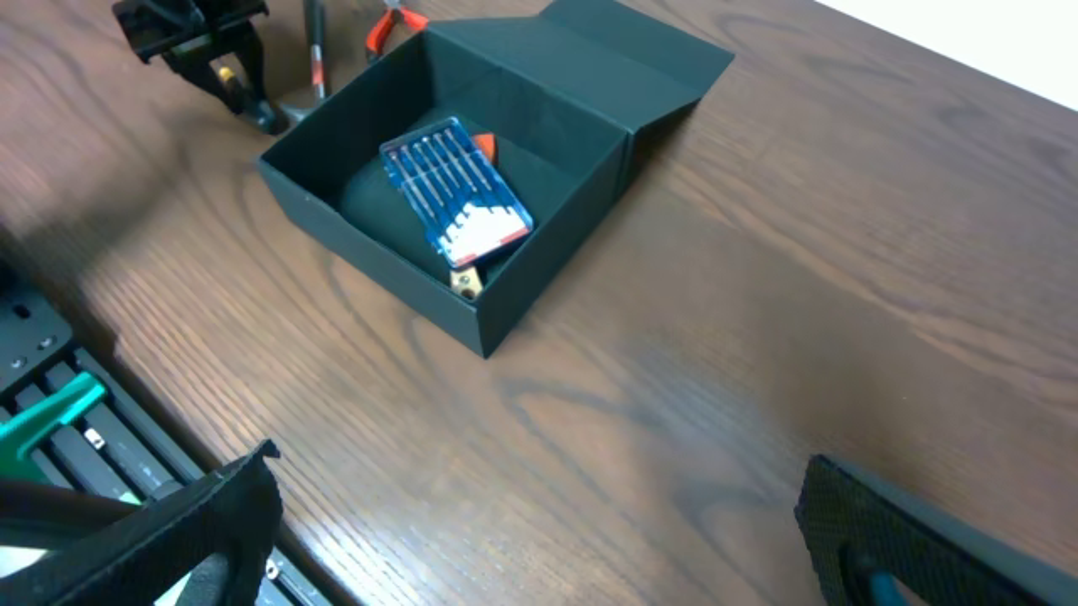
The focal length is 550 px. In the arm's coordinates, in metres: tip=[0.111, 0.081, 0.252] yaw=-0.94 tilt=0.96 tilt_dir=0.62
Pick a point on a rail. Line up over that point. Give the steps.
Rail: at (138, 453)
Going straight down, the gripper lands at: (525, 584)
Gap right in the picture ≈ -0.240 m
Gap up in the picture ≈ 0.066 m
Picture right, in the arm's axes = (cos(yaw), sin(yaw)) = (cos(-0.94), sin(-0.94)) = (0.590, -0.808)
Picture up, in the arm's axes = (-sin(yaw), cos(yaw)) = (0.808, 0.590)
Move = gap right × picture right + gap up × picture up = -0.240 × (0.590, -0.808) + 0.066 × (0.808, 0.590) = (-0.088, 0.233) m
New position = tip + move = (0.111, 0.081) + (-0.088, 0.233) = (0.023, 0.314) m
Distance to move = √((-0.088)² + 0.233²) = 0.249 m
Already lined up (within 0.02 m)? 0.249 ≥ 0.02, so no
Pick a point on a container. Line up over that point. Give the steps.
Container: at (526, 276)
Going straight down, the gripper lands at: (525, 584)
Gap right in the picture ≈ -0.003 m
Gap up in the picture ≈ 0.182 m
Picture right, in the arm's axes = (cos(yaw), sin(yaw)) = (cos(-0.94), sin(-0.94)) = (0.590, -0.808)
Picture up, in the arm's axes = (-sin(yaw), cos(yaw)) = (0.808, 0.590)
Move = gap right × picture right + gap up × picture up = -0.003 × (0.590, -0.808) + 0.182 × (0.808, 0.590) = (0.145, 0.110) m
New position = tip + move = (0.111, 0.081) + (0.145, 0.110) = (0.256, 0.191) m
Distance to move = √(0.145² + 0.110²) = 0.182 m
Already lined up (within 0.02 m)? 0.182 ≥ 0.02, so no
